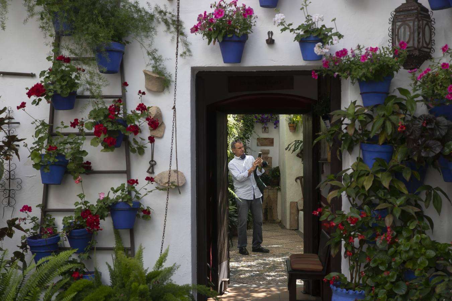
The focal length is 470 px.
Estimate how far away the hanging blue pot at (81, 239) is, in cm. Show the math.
Endpoints: (67, 237), (92, 237)
Actual size: about 17.2 cm
Size in pixels = 92 - 67 = 25 px
Distance from the camera = focal length * actual size / size in pixels = 470 * 17.2 / 25 = 323.4 cm
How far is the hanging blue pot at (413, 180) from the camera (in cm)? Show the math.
Endpoints: (426, 167), (407, 190)
Actual size: about 19.8 cm
Size in pixels = sqrt((426 - 407)^2 + (190 - 167)^2) = 30 px
Distance from the camera = focal length * actual size / size in pixels = 470 * 19.8 / 30 = 310.2 cm
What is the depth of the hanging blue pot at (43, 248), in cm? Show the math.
Endpoints: (26, 240), (59, 240)
Actual size: about 22.3 cm
Size in pixels = 59 - 26 = 33 px
Distance from the camera = focal length * actual size / size in pixels = 470 * 22.3 / 33 = 317.6 cm
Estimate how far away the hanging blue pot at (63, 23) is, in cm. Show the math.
Endpoints: (62, 16), (62, 35)
Actual size: about 13.3 cm
Size in pixels = 35 - 16 = 19 px
Distance from the camera = focal length * actual size / size in pixels = 470 * 13.3 / 19 = 329.0 cm
